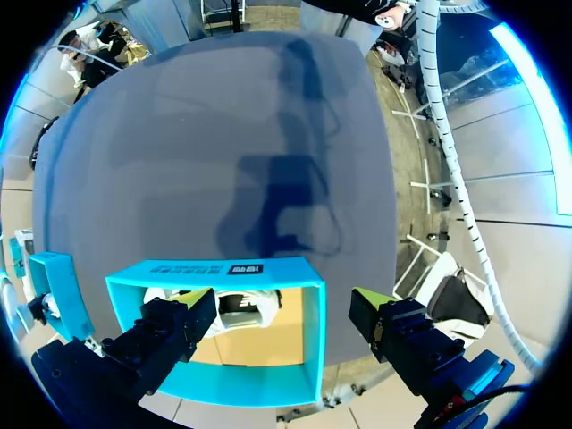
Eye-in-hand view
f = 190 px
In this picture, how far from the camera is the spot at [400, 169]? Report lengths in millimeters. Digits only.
1216
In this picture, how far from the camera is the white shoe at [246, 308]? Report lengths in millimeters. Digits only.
319
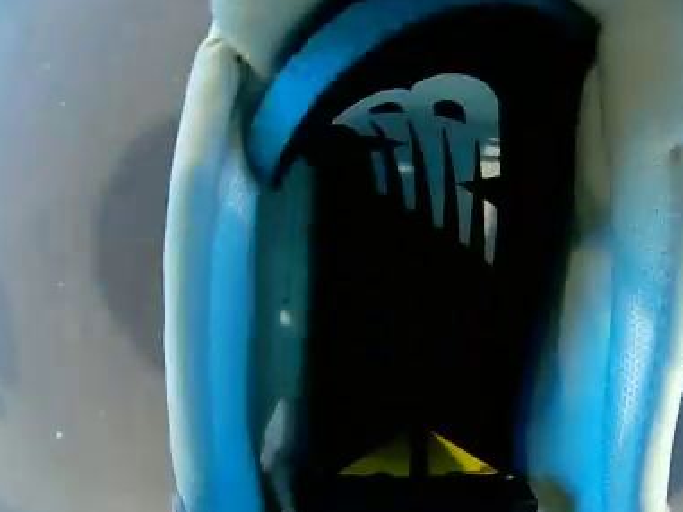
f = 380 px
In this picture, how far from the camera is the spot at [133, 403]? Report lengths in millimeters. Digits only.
140
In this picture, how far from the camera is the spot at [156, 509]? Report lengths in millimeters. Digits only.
145
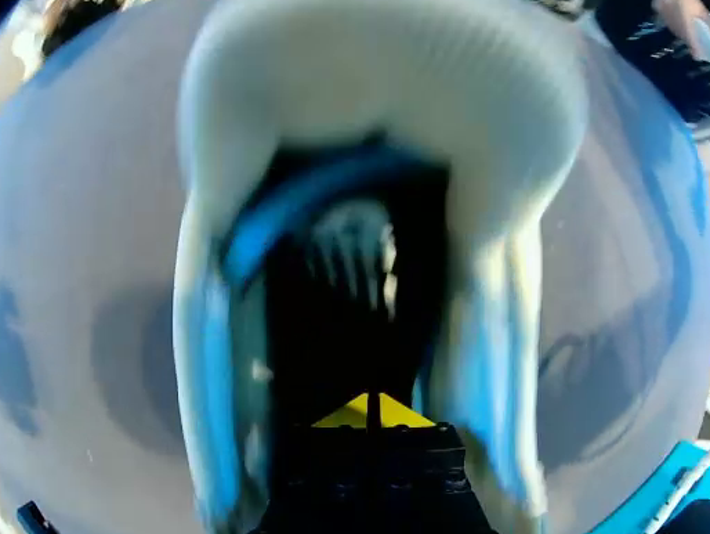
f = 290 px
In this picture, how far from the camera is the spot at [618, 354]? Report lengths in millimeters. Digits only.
153
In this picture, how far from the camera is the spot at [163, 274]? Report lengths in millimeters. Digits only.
122
